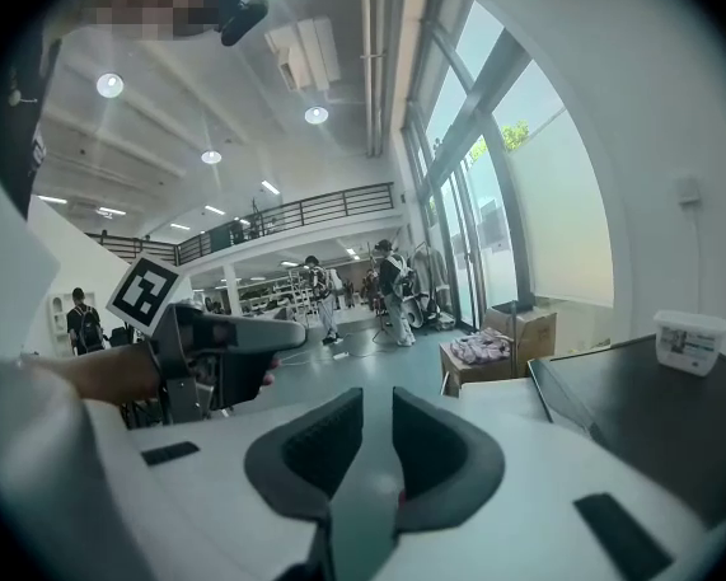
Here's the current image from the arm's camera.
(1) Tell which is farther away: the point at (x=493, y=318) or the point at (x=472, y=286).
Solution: the point at (x=472, y=286)
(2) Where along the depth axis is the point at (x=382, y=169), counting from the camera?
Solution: approx. 15.3 ft
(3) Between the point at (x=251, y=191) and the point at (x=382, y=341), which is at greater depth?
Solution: the point at (x=251, y=191)
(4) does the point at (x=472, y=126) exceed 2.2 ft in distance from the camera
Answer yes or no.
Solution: yes
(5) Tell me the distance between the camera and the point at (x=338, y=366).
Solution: approx. 8.0 ft
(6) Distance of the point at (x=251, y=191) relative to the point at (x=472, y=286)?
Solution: approx. 18.6 ft
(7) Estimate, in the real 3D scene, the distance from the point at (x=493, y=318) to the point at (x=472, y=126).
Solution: approx. 6.1 ft
